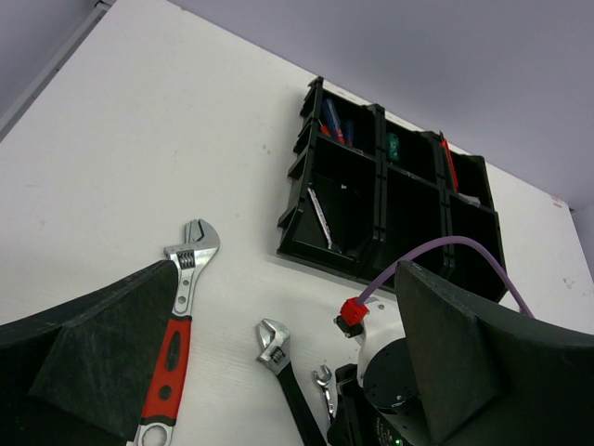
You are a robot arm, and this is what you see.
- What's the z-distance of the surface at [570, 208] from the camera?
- 37.2 inches
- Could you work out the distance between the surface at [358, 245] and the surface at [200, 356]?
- 9.8 inches
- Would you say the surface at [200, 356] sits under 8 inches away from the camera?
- No
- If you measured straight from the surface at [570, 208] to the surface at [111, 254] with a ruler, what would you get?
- 42.3 inches
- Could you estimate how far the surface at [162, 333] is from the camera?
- 5.3 inches
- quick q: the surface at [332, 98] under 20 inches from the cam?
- No
